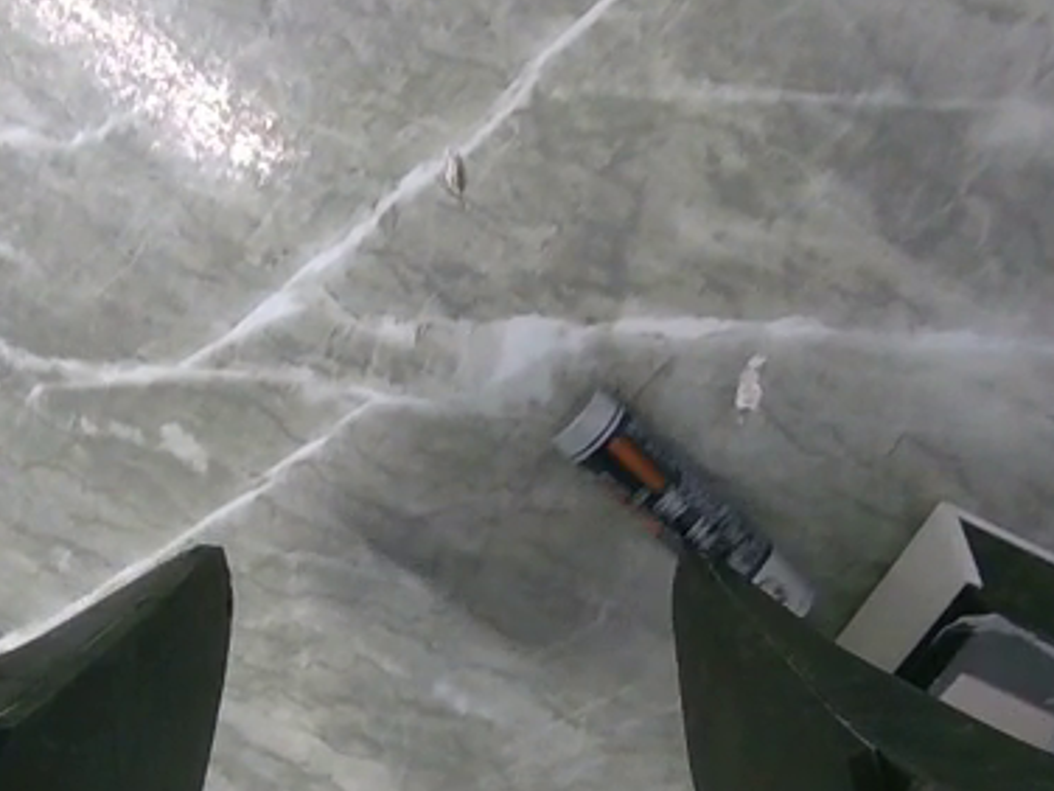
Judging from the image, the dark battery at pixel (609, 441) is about four centimetres long.
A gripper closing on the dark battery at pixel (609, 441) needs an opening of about one centimetre.
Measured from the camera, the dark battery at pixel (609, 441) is fifteen centimetres away.
